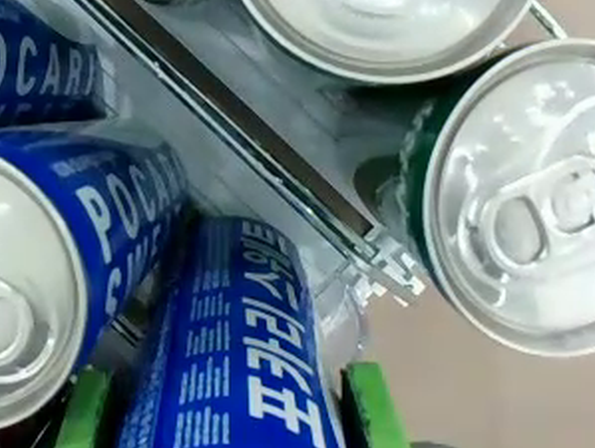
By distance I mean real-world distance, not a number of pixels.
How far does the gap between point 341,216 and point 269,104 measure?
0.05 meters

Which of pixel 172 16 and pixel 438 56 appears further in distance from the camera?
pixel 172 16

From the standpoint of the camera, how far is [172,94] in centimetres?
23.9

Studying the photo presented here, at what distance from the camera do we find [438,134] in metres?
0.11

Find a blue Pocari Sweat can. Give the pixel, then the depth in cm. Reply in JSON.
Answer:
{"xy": [235, 435], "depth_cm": 10.8}

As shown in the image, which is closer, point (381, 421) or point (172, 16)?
point (381, 421)

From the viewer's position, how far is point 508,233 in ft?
0.36

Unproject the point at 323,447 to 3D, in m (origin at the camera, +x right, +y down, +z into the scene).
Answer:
(0.005, 0.036, 0.113)

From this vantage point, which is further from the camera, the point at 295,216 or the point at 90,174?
the point at 295,216

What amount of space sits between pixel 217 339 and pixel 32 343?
0.04 meters

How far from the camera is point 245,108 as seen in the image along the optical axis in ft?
0.79

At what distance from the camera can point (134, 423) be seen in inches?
4.94

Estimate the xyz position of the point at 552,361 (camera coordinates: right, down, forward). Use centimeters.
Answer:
(10.1, 5.5, 26.8)

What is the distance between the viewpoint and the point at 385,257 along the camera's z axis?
253mm

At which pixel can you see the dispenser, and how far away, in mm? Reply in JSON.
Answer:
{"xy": [295, 200], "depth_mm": 247}

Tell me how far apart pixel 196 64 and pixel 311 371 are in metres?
0.13

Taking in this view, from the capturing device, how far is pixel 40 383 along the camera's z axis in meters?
0.11

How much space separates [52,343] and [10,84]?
3.02 inches

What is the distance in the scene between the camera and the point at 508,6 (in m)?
0.11
